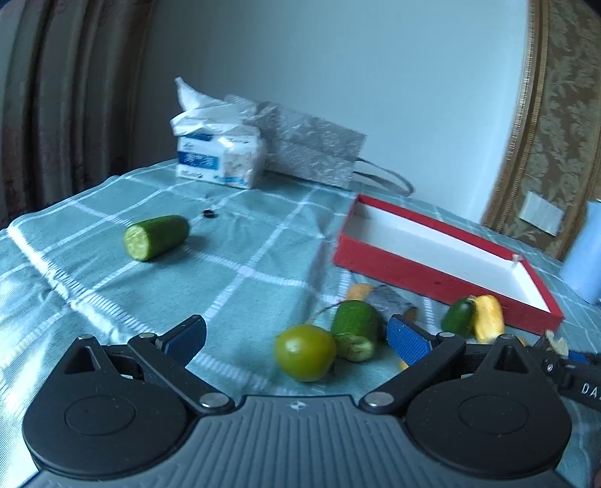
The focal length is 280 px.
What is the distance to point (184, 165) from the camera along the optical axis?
1.361 ft

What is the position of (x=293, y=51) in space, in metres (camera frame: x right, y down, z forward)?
(-0.011, -0.587, 0.682)

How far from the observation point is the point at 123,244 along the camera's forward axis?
0.764ft

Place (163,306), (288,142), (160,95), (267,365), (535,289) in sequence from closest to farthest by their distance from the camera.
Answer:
(267,365) < (163,306) < (535,289) < (288,142) < (160,95)

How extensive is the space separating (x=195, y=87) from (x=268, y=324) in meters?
0.89

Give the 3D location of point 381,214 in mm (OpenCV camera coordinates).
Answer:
(131, -57, 425)

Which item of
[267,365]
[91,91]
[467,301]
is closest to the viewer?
[267,365]

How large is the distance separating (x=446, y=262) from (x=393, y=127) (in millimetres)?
527

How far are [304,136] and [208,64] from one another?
549 millimetres

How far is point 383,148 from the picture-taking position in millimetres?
754

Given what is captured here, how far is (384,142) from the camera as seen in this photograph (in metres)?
0.74

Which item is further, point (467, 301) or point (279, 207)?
point (279, 207)

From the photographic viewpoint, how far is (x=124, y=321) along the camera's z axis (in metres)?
0.16

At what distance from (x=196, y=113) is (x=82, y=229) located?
0.841ft

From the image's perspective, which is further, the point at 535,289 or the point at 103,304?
the point at 535,289

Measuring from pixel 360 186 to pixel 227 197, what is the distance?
0.34m

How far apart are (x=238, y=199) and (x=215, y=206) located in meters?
0.04

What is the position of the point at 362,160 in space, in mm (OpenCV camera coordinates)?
(145, -200, 596)

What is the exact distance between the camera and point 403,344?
0.11 m

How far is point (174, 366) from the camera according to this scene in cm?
7.2

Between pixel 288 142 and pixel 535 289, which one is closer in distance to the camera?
pixel 535 289

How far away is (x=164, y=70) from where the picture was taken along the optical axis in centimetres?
76.3

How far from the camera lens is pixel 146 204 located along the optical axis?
1.035 feet
